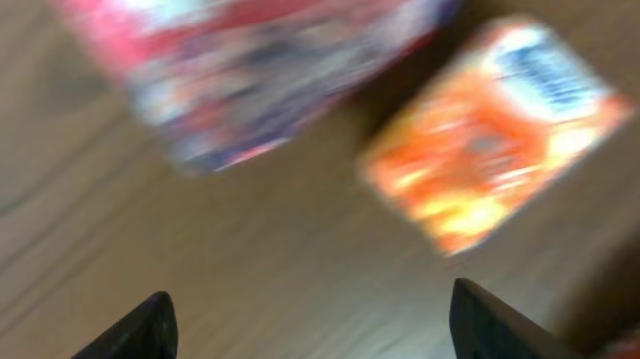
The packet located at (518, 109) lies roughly 102 mm from the fingertips.
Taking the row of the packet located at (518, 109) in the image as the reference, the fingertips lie below it.
